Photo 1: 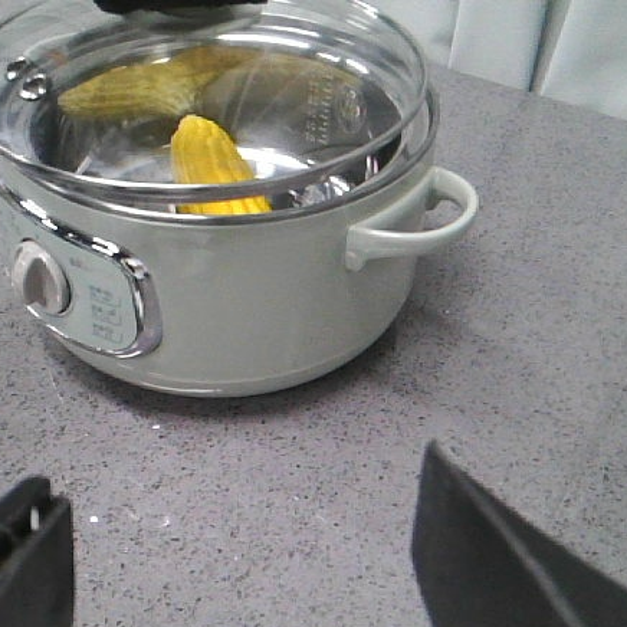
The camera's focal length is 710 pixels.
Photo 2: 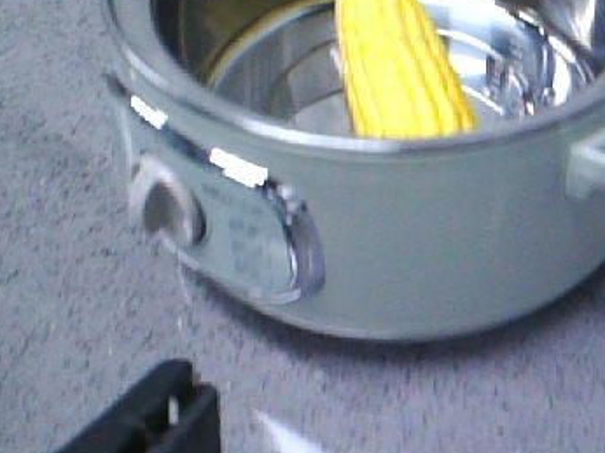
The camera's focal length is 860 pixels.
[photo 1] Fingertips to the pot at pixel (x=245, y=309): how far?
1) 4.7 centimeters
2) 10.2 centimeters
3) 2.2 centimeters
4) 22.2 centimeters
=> 4
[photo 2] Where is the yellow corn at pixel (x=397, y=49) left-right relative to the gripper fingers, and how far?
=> 0.9 centimeters to the left.
